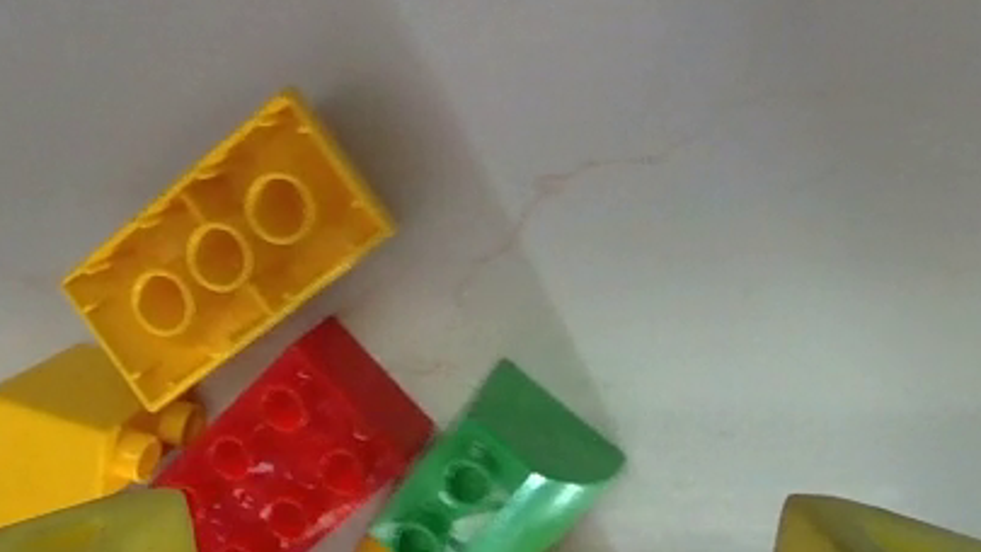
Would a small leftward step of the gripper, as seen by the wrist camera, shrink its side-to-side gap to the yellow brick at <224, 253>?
yes
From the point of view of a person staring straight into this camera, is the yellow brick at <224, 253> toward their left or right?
right
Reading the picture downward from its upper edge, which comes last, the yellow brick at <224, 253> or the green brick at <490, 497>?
the green brick
